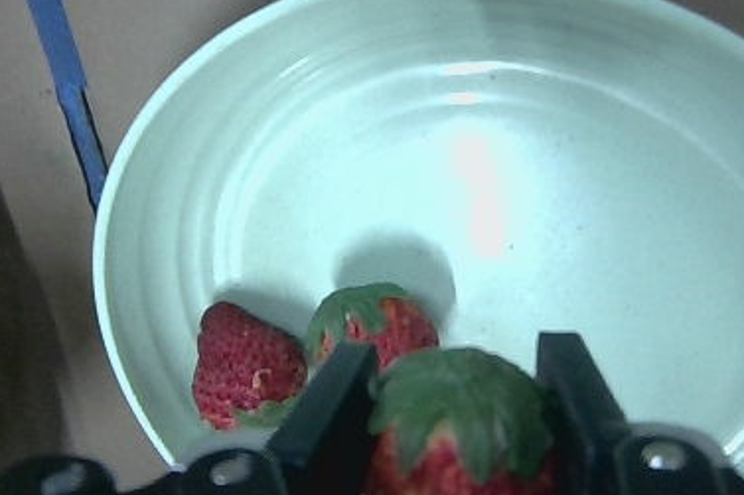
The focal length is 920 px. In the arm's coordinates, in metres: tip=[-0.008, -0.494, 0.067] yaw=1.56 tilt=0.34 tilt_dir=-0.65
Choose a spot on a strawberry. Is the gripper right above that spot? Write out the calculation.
Strawberry: at (460, 476)
Where the gripper would land: (453, 383)
Gap right in the picture ≈ 0.006 m
Gap up in the picture ≈ 0.009 m (measured parallel to the ground, though from here the point appears below the landing spot)
Picture right, in the arm's axes = (cos(yaw), sin(yaw)) = (cos(1.56), sin(1.56)) = (0.011, 1.000)
Picture up, in the arm's axes = (-sin(yaw), cos(yaw)) = (-1.000, 0.011)
Move = gap right × picture right + gap up × picture up = 0.006 × (0.011, 1.000) + 0.009 × (-1.000, 0.011) = (-0.009, 0.006) m
Target = tip + move = (-0.008, -0.494) + (-0.009, 0.006) = (-0.017, -0.488) m
Distance to move = √((-0.009)² + 0.006²) = 0.011 m
Lined up (within 0.02 m)? 0.011 < 0.02, so yes
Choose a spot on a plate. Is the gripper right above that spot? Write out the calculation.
Plate: at (549, 150)
Where the gripper would land: (453, 383)
Gap right in the picture ≈ 0.011 m
Gap up in the picture ≈ 0.013 m
Picture right, in the arm's axes = (cos(yaw), sin(yaw)) = (cos(1.56), sin(1.56)) = (0.011, 1.000)
Picture up, in the arm's axes = (-sin(yaw), cos(yaw)) = (-1.000, 0.011)
Move = gap right × picture right + gap up × picture up = 0.011 × (0.011, 1.000) + 0.013 × (-1.000, 0.011) = (-0.013, 0.011) m
Target = tip + move = (-0.008, -0.494) + (-0.013, 0.011) = (-0.021, -0.483) m
Distance to move = √((-0.013)² + 0.011²) = 0.017 m
Lined up (within 0.02 m)? 0.017 < 0.02, so yes
